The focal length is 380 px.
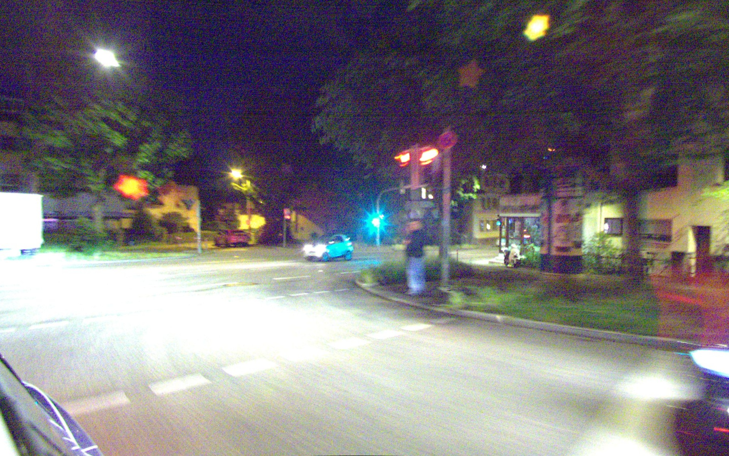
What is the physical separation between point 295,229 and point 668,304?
44.5 meters

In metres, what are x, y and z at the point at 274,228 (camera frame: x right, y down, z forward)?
(-8.76, 0.13, 39.21)

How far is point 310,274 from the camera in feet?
45.4

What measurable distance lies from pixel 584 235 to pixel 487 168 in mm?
7325

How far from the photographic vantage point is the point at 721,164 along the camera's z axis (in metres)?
13.0

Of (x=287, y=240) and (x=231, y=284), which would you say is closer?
(x=231, y=284)

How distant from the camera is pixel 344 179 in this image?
4142 centimetres

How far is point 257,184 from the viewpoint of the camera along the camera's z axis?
40.1 metres

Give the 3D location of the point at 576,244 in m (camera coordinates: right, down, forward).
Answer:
(7.18, 0.58, 12.50)

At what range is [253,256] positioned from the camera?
2246 centimetres

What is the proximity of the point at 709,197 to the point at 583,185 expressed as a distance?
5096mm

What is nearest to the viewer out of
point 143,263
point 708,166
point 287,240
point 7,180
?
point 708,166

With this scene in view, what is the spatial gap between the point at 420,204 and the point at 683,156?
35218mm

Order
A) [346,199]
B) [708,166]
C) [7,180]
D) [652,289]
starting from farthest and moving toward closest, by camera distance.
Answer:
[346,199] > [7,180] > [708,166] > [652,289]

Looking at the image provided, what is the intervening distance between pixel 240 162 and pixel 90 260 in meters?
23.4

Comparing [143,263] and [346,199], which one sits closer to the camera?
[143,263]

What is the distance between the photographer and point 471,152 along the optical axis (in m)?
11.9

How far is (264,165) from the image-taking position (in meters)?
39.7

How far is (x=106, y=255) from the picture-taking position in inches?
734

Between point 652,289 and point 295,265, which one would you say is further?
point 295,265

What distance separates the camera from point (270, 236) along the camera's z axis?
39.2m

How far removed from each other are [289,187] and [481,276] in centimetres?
3036

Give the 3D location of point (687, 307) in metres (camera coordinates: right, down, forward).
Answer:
(4.73, 1.14, 5.46)
